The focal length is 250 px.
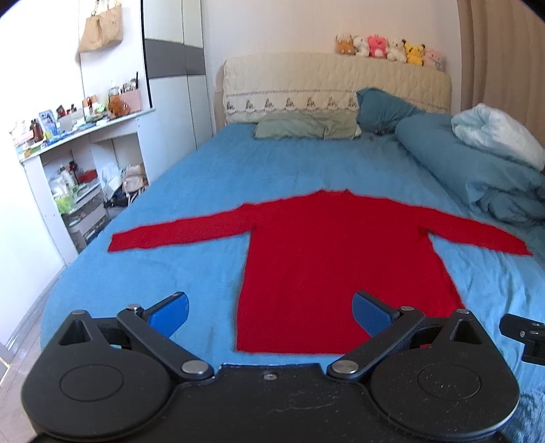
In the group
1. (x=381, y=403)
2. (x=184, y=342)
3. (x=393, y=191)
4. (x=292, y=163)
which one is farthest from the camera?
(x=292, y=163)

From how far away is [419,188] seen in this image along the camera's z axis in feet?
2.633

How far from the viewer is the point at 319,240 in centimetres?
58.8

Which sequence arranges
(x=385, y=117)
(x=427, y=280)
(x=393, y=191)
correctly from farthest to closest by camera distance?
(x=385, y=117) → (x=393, y=191) → (x=427, y=280)

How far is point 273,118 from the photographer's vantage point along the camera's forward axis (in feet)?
4.824

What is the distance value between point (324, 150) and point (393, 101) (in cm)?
80.7

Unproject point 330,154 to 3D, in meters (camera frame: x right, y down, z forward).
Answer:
(0.279, -0.398, 1.138)

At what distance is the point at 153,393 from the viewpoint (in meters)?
0.048

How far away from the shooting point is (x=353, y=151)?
46.44 inches

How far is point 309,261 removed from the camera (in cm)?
53.2

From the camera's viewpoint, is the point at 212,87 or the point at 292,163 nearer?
the point at 292,163

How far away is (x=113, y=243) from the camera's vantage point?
612mm

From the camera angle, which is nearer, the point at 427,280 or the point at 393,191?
the point at 427,280

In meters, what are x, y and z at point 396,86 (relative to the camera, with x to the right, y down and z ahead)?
(0.912, -1.109, 1.448)

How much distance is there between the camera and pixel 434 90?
138.8 cm

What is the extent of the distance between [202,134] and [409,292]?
1725 millimetres

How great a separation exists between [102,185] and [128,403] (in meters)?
1.456

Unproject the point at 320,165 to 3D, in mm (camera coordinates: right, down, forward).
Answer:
(202, -304, 1014)

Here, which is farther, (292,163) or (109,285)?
(292,163)

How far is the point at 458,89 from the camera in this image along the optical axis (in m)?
1.212

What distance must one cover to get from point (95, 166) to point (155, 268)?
98.7 centimetres

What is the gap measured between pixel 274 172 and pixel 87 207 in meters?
0.979

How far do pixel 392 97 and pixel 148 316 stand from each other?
1904 millimetres
